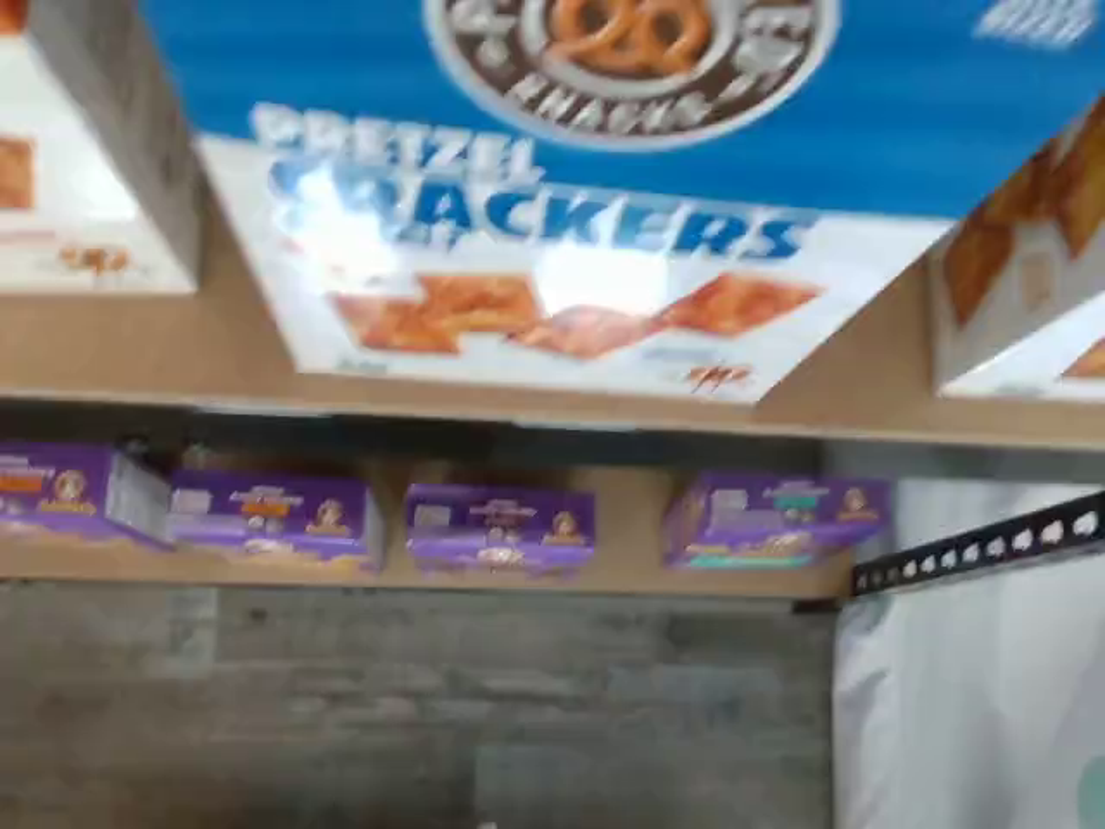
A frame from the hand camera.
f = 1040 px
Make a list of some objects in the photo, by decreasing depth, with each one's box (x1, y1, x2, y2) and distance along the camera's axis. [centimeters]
1. white plastic sheet: [834, 482, 1105, 829], 97.2 cm
2. purple snack box: [665, 473, 889, 568], 79.1 cm
3. purple snack box: [406, 484, 596, 575], 76.9 cm
4. purple snack box: [169, 470, 383, 570], 75.6 cm
5. purple snack box: [0, 442, 169, 549], 75.0 cm
6. black perforated metal strip: [851, 492, 1105, 596], 63.7 cm
7. white cracker box: [0, 0, 202, 294], 25.6 cm
8. blue pretzel cracker box: [143, 0, 1105, 402], 19.1 cm

